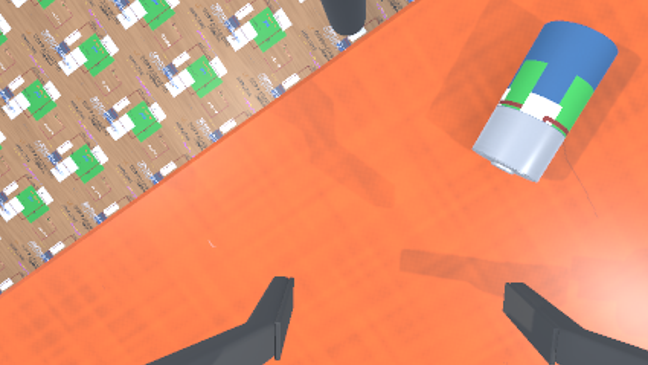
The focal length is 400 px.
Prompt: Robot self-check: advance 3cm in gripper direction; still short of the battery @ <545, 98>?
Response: no

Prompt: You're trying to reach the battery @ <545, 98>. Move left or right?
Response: right

